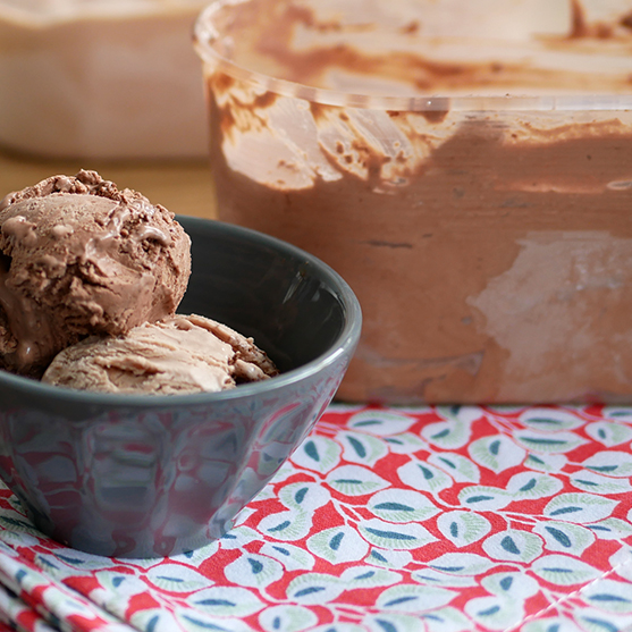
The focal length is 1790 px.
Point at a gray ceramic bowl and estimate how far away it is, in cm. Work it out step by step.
Pixel: (163, 437)
Opposite edges: (7, 481), (357, 314)
Span in the image = sqrt((357 - 7)**2 + (481 - 314)**2) = 388 px
Real span ~ 8.7 cm
Depth = focal length * real span / span in the image = 1790 * 8.7 / 388 = 40.1 cm
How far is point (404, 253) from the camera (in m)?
0.45
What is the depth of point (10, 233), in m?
0.42
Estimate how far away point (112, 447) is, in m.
0.39
